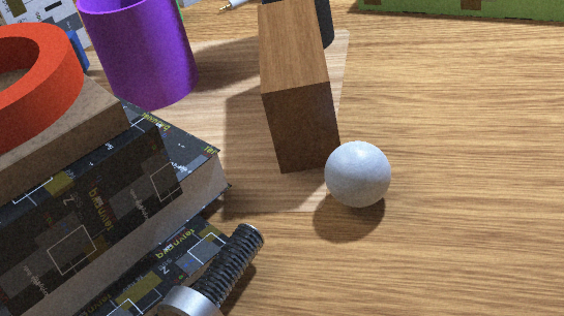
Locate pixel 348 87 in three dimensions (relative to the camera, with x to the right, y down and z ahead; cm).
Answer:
(5.4, -5.9, 52.5)

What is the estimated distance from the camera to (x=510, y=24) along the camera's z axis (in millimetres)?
550

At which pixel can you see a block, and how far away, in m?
(296,85), 0.412 m

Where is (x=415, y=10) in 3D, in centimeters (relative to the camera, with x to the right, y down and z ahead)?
(12.4, -13.7, 59.0)

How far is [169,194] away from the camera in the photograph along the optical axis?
386 mm

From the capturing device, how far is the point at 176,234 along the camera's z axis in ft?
1.370

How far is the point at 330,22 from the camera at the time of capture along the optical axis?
1.876ft

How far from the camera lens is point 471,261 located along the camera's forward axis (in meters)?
0.375

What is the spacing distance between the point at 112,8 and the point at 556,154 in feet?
1.256

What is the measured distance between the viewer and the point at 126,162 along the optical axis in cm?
35.4

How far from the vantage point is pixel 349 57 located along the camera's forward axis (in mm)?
558

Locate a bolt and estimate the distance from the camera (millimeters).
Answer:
(201,303), 342 millimeters

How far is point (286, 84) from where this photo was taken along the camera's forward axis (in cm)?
41.5

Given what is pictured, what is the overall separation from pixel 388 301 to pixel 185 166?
152 mm
